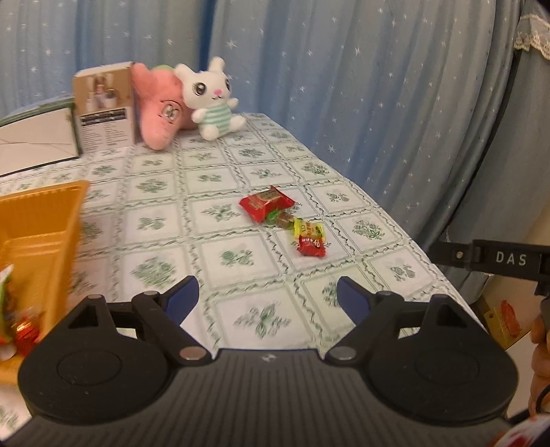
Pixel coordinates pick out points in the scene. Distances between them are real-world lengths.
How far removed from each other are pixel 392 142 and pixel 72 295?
1.129m

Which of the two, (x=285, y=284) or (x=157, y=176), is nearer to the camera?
(x=285, y=284)

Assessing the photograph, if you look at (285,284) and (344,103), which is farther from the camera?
(344,103)

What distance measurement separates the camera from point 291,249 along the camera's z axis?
1.079ft

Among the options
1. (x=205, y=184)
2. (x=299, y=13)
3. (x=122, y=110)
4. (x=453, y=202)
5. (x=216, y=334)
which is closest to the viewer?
(x=216, y=334)

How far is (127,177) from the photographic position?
1.333ft

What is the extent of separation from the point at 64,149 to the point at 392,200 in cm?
127.5

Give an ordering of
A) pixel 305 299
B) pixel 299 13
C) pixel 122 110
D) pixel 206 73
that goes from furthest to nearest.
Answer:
pixel 299 13
pixel 206 73
pixel 122 110
pixel 305 299

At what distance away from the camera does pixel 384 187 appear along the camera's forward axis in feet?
3.684

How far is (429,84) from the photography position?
2.578 ft

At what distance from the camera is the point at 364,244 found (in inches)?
13.79

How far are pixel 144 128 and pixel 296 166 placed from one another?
33.2cm

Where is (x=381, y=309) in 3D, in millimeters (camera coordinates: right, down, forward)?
(41, 33, 82)

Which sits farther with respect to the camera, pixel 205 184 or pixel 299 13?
pixel 299 13

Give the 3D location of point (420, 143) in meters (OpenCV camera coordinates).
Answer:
(0.660, -0.322, 0.939)

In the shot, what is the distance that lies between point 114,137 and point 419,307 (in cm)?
60.9

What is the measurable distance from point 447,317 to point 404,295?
0.243 metres

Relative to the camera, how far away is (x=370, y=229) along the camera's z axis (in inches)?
14.92

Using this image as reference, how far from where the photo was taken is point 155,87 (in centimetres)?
47.7

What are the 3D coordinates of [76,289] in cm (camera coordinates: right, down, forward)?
(-22.5, 8.4, 23.0)

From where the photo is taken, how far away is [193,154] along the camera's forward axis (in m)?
0.494

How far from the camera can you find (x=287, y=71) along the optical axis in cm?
74.5

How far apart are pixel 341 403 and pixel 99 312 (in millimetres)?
82
